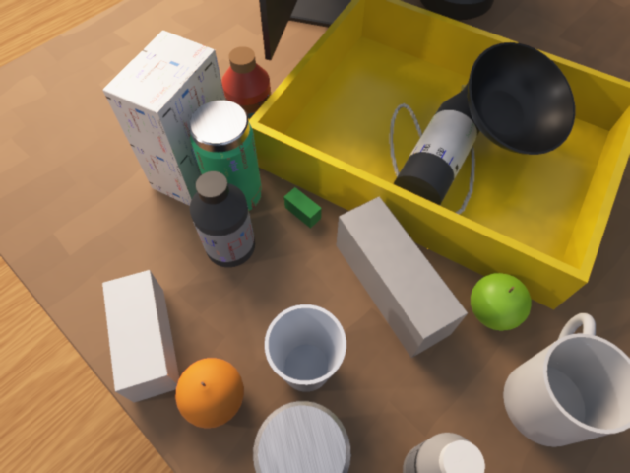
what is distance between the bottle near <222, 221> and the mug near <576, 384>
Use centimetres. No need to be exact. Number only.
=> 39
what is distance between the block near <398, 277> and the spot at <505, 202>
Use centimetres. No need to be exact. Number only.
=> 21
what is distance between the spot at <277, 300> and the spot at <582, 328>
Use centimetres. No need to be exact. Number only.
=> 33
what is distance between the spot at <232, 435> and the spot at <155, 289>
Use centimetres. No need to be exact. Number only.
=> 17
what is distance between the spot at <388, 149> and the spot at <494, 199>
Use centimetres. No need to be exact. Number only.
=> 15
Tell me how far into the scene the mug near <576, 384> sits, measured from the camera. Use centimetres. No need to be exact. Number only.
=> 49
what is distance of the bottle near <222, 221> to the camera
Use centimetres. No need to be exact. Number only.
=> 48
